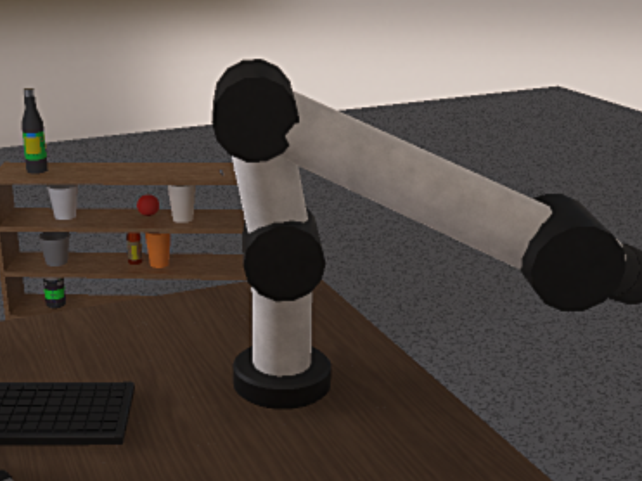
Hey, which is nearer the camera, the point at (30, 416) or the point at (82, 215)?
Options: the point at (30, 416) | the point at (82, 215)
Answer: the point at (30, 416)
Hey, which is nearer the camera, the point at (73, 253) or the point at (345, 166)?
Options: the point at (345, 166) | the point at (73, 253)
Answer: the point at (345, 166)
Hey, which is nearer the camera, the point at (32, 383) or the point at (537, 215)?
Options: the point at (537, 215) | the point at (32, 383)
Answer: the point at (537, 215)
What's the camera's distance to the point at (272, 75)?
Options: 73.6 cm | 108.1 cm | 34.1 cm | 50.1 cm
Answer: 108.1 cm
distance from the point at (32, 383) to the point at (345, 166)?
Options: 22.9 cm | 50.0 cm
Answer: 50.0 cm
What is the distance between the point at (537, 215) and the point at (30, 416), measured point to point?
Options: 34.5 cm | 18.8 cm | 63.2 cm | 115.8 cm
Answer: 63.2 cm
